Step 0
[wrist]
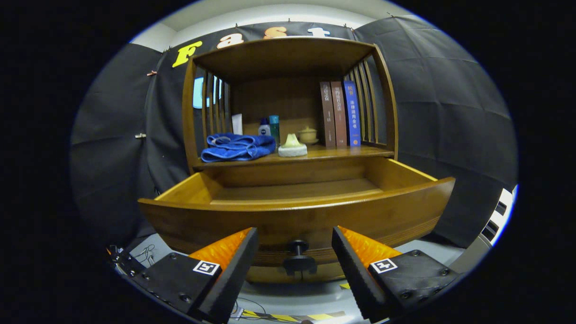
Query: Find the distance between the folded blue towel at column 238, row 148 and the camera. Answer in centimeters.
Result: That's 38.6 centimetres.
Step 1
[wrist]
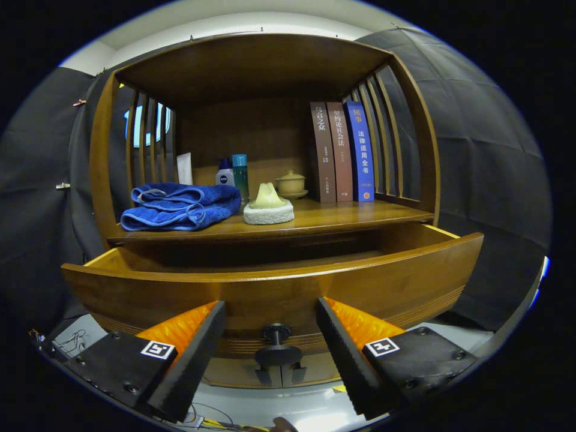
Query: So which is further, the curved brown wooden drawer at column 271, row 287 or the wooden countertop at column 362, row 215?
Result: The wooden countertop is more distant.
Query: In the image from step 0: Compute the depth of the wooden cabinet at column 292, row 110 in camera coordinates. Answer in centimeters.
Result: Maybe 65.1 centimetres.
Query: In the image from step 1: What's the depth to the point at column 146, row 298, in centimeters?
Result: Close to 12.4 centimetres.
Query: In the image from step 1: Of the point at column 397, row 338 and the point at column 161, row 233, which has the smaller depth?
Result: The point at column 397, row 338 is in front.
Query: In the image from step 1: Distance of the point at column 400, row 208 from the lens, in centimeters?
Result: Estimated at 31.1 centimetres.
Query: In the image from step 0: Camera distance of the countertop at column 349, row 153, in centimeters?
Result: 36.4 centimetres from the camera.
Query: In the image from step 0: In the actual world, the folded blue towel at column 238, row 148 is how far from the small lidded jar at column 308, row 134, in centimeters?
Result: It comes to 28.9 centimetres.
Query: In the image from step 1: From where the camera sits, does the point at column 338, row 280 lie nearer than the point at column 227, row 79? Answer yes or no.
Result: Yes.
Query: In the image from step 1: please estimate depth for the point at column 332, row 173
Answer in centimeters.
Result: Around 41.6 centimetres.
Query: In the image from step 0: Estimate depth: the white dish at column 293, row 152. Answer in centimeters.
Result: Its depth is about 37.4 centimetres.
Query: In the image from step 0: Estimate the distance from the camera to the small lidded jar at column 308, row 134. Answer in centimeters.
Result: The small lidded jar at column 308, row 134 sits about 57.5 centimetres away.
